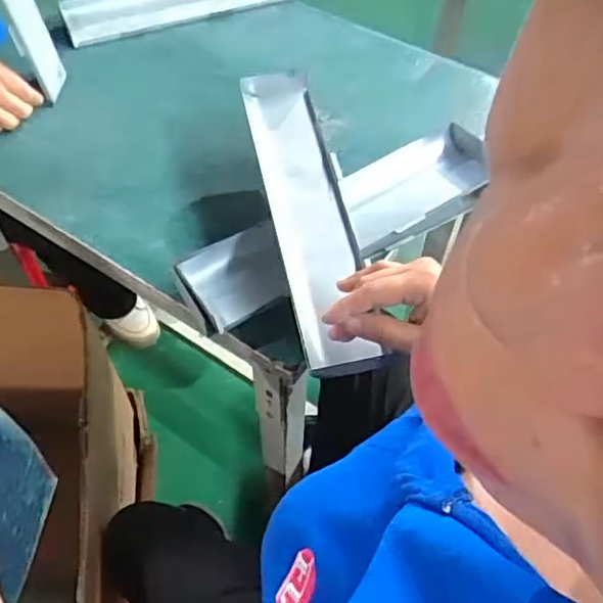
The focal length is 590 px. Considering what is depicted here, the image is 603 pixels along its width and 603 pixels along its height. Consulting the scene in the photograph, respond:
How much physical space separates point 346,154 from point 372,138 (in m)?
0.051

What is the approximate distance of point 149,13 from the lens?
0.833 metres

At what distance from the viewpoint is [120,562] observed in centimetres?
74.2

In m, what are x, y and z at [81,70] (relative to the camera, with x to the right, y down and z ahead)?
(-0.280, -0.294, 0.747)

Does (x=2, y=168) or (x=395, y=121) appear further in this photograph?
(x=395, y=121)

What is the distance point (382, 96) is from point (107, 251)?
15.82 inches

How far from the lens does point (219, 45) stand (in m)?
0.781

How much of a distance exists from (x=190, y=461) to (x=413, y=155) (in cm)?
84.4

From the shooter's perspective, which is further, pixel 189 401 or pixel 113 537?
pixel 189 401

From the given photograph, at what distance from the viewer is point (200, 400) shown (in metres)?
1.337

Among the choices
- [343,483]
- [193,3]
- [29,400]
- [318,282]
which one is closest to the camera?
[343,483]

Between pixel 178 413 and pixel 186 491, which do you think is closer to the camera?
pixel 186 491

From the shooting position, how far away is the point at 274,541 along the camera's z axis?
0.322 m

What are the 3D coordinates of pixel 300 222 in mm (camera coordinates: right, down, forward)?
(0, -73, 544)

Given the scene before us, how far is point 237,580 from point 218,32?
0.685m

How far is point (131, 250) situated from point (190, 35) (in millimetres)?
382

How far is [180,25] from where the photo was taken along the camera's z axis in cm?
81.2

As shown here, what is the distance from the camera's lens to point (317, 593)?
0.852 ft

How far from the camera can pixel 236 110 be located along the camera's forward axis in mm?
721

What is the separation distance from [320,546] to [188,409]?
107.3 centimetres

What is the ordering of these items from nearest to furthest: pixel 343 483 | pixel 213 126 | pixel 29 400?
pixel 343 483, pixel 213 126, pixel 29 400

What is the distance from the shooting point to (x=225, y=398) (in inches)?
53.46

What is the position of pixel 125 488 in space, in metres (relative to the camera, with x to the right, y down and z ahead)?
(-0.308, 0.326, 1.028)
